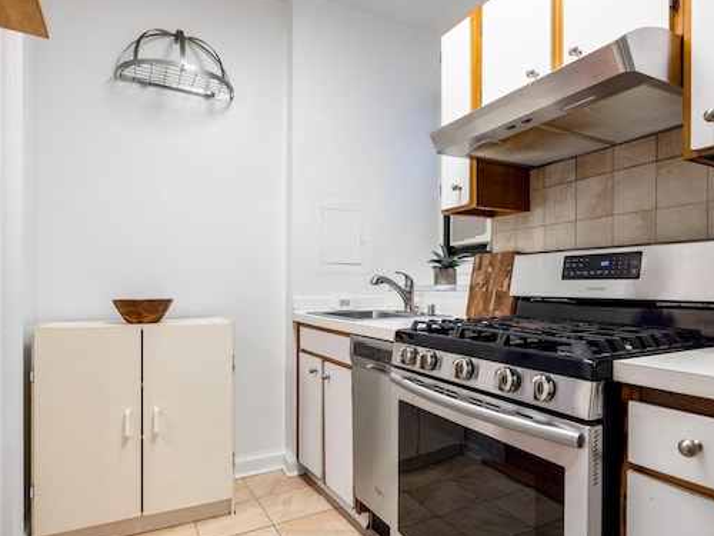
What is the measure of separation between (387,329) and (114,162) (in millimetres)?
1655

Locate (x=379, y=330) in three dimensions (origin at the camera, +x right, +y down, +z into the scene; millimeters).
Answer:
(84, 232, 1691)

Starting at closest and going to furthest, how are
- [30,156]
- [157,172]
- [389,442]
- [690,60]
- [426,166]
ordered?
1. [690,60]
2. [389,442]
3. [30,156]
4. [157,172]
5. [426,166]

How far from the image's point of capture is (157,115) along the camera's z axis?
244cm

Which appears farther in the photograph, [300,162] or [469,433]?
[300,162]

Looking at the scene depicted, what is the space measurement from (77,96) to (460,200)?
1.87 meters

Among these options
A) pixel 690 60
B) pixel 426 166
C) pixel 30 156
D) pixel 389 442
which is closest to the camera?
pixel 690 60

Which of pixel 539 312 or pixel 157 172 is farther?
pixel 157 172

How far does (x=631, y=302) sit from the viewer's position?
4.73 ft

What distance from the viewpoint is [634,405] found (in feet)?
2.91

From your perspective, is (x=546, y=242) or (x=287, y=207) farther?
(x=287, y=207)

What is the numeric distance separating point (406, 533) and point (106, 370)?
52.8 inches

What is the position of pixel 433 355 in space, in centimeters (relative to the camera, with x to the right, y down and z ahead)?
(23, 26, 135)

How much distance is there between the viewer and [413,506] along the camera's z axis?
4.80 feet

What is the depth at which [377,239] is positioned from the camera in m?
2.85

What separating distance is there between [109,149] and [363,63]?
58.8 inches

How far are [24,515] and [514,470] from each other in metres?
1.91

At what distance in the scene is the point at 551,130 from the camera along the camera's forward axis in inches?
59.7

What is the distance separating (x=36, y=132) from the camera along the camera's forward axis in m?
2.17

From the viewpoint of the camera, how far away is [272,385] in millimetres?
2646

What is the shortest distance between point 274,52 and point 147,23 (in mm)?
652

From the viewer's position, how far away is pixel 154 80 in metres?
2.39

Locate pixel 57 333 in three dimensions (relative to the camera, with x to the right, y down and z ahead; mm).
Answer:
(-1169, 259, 1883)
